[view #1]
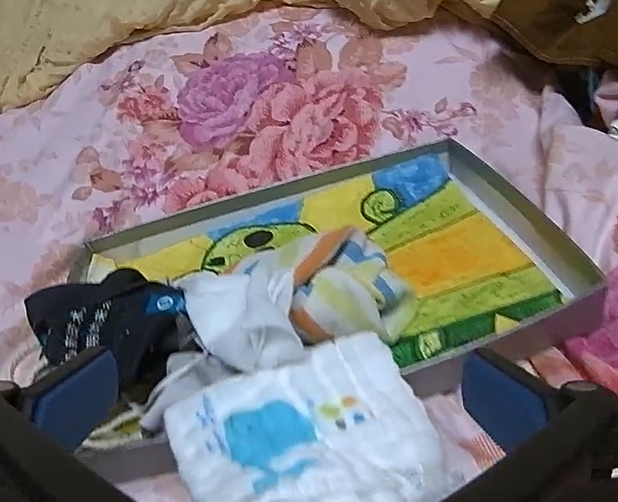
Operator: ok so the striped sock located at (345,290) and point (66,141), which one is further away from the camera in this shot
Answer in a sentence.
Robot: That would be point (66,141).
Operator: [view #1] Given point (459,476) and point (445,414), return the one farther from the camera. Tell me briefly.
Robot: point (445,414)
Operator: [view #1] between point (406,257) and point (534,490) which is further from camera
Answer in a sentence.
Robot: It's point (406,257).
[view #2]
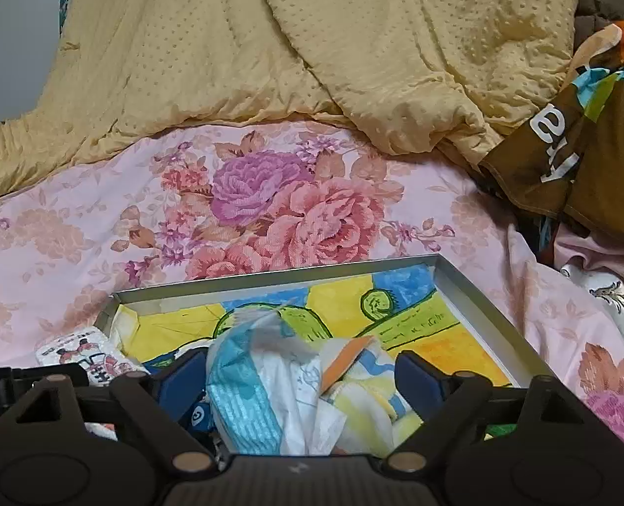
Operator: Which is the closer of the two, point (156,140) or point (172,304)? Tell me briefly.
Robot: Point (172,304), by the look of it.
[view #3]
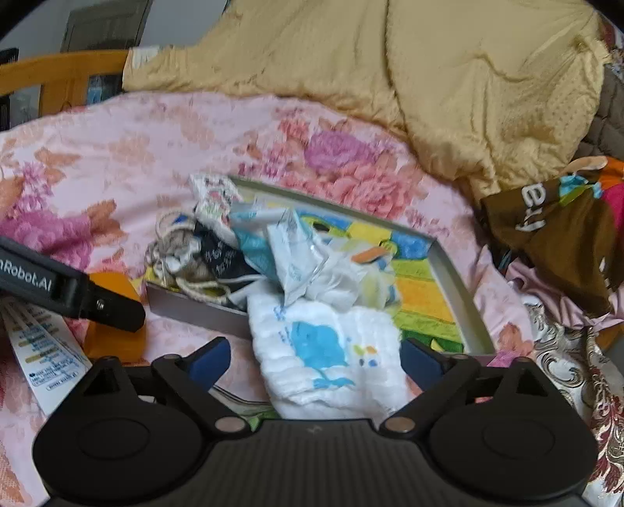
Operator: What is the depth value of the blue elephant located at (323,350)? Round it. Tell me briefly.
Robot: Roughly 18 cm.
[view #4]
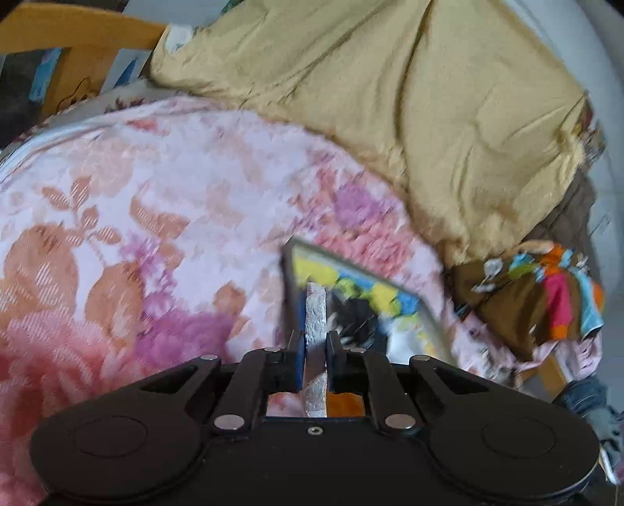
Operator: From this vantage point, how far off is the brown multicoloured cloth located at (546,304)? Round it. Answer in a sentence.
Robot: It's about 56 cm away.
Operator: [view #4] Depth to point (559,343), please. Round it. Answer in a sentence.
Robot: Its depth is about 55 cm.
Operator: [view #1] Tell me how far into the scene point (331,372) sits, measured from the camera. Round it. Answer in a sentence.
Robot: I'd say 28 cm.
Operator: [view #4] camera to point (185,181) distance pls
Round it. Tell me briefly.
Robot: About 27 cm from the camera.
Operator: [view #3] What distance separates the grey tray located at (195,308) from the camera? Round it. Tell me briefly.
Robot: 21 cm, roughly.
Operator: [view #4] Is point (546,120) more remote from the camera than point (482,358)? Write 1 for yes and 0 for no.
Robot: 1
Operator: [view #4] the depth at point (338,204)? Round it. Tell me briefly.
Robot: Depth: 60 cm.
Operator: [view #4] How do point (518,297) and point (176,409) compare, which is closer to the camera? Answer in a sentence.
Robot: I'd say point (176,409).
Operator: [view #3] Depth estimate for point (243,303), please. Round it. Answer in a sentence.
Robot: It's roughly 22 cm from the lens.
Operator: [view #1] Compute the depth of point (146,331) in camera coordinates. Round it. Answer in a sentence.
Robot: I'd say 31 cm.
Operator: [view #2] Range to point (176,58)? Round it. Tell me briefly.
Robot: Maybe 57 cm.
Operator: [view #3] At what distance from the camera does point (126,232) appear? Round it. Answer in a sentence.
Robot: It's about 26 cm away.
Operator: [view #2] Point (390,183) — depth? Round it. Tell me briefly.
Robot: 48 cm or so.
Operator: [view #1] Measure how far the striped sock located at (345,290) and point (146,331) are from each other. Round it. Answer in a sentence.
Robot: I get 12 cm.
